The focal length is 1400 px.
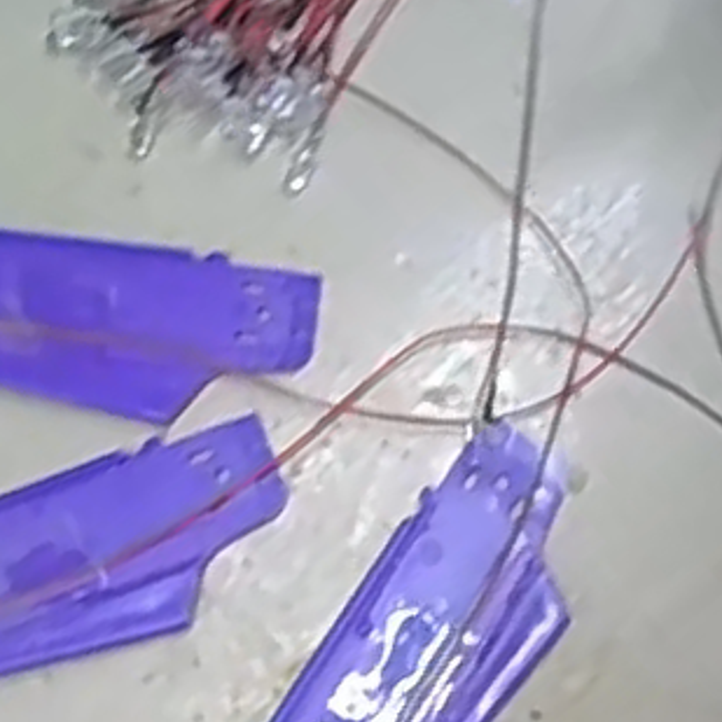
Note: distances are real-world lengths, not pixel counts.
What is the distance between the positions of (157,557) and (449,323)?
0.261 feet

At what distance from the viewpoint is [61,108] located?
1.043ft

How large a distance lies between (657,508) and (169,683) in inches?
4.23

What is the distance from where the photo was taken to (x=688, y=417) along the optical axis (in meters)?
0.298

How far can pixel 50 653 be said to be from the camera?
281mm

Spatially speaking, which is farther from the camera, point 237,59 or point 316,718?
point 237,59

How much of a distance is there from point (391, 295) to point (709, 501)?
8.1 cm

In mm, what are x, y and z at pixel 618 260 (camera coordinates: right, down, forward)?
(56, -22, 305)

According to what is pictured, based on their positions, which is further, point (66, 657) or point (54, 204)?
point (54, 204)

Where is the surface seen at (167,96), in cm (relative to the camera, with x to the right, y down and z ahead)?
(-4.3, -5.9, 31.2)

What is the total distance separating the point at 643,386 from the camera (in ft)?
0.982

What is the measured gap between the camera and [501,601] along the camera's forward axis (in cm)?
28.4

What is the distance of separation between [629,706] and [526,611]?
1.11 inches

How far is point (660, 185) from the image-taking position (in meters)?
0.312

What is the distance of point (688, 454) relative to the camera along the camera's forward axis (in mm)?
296

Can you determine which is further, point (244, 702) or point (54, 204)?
point (54, 204)

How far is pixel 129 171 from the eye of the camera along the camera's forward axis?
31.3cm

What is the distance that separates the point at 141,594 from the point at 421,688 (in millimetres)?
59

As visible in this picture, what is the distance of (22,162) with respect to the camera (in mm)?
314

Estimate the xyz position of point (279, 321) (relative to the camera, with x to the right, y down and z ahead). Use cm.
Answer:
(-1.8, -0.9, 30.1)

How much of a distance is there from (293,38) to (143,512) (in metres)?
0.110
